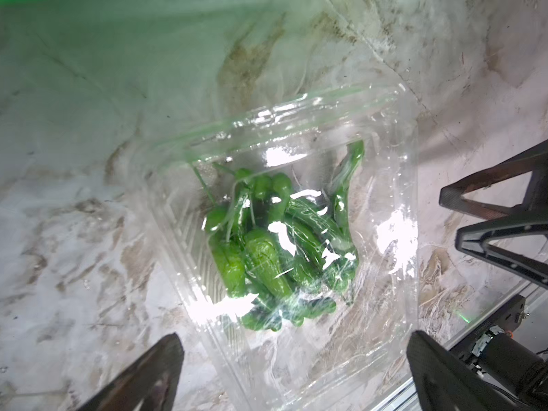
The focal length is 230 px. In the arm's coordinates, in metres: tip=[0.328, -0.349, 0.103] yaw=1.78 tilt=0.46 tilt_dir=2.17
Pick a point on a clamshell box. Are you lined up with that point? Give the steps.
Clamshell box: at (391, 160)
Where the gripper would land: (259, 272)
Offset right in the picture ≈ 0.127 m
Offset up in the picture ≈ 0.057 m
Picture right, in the arm's axes = (cos(yaw), sin(yaw)) = (cos(1.78), sin(1.78)) = (-0.208, 0.978)
Picture up, in the arm's axes = (-sin(yaw), cos(yaw)) = (-0.978, -0.208)
Move = offset right × picture right + offset up × picture up = 0.127 × (-0.208, 0.978) + 0.057 × (-0.978, -0.208) = (-0.082, 0.112) m
Target = tip + move = (0.328, -0.349) + (-0.082, 0.112) = (0.246, -0.237) m
Distance to move = √((-0.082)² + 0.112²) = 0.139 m
Lined up (within 0.02 m)? 0.139 ≥ 0.02, so no
